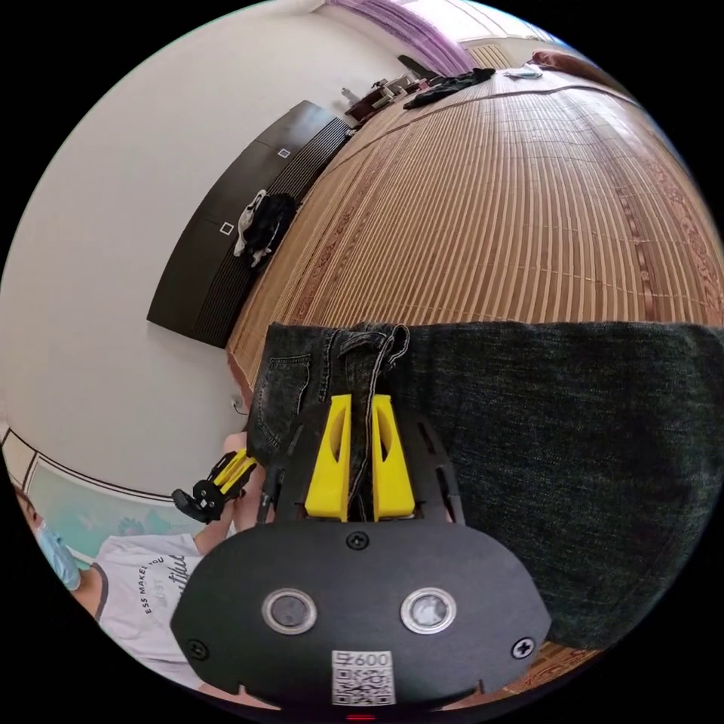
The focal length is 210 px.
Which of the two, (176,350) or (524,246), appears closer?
(524,246)

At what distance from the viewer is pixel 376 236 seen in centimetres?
38.5

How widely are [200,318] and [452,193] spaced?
1.71 m

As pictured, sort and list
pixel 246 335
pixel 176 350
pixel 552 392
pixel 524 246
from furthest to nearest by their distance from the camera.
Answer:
pixel 176 350 > pixel 246 335 > pixel 524 246 > pixel 552 392

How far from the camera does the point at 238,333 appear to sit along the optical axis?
1061mm

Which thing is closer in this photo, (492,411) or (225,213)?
(492,411)

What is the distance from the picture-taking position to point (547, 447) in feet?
0.38

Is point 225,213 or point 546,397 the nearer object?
point 546,397

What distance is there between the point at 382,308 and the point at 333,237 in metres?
0.36

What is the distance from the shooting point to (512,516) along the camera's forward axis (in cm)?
11.4

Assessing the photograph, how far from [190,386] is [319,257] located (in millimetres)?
1698

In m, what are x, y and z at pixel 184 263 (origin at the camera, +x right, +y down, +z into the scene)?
(-1.294, -0.768, 1.091)

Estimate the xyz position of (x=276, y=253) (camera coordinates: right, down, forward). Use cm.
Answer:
(-47.5, -63.9, 100.5)

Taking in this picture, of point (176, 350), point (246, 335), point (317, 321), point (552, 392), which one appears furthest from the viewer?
point (176, 350)

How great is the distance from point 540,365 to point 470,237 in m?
0.20

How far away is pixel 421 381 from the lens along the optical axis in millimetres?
205

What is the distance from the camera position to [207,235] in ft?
3.62

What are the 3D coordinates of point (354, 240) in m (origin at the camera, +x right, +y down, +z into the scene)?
(-0.021, -0.299, 0.441)

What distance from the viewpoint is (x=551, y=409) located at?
0.12 metres

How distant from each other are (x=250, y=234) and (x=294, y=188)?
0.77m

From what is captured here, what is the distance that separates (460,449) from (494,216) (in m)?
0.30

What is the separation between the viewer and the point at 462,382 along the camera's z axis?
177 millimetres

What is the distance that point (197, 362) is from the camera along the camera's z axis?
144.9 cm
